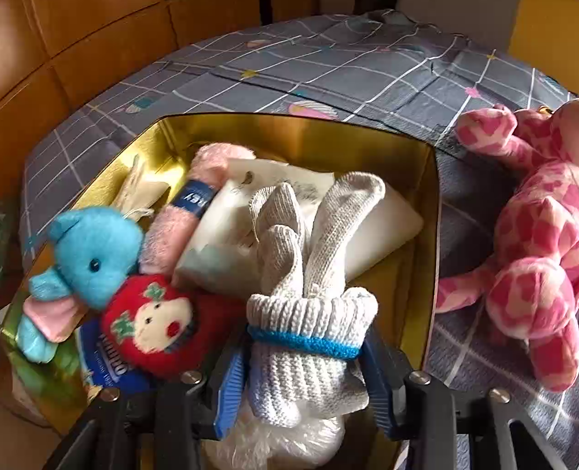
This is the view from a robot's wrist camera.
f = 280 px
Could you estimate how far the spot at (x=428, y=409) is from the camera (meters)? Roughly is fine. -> Close to 0.06 m.
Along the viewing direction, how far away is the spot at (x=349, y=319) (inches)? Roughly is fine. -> Estimated at 4 in.
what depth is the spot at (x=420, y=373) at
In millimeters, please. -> Somewhere near 73 mm.
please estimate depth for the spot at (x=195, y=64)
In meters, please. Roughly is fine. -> Around 0.50 m.
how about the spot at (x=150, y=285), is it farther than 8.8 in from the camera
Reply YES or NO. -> NO
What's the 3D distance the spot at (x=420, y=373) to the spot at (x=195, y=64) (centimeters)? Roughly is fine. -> My estimate is 64 cm.
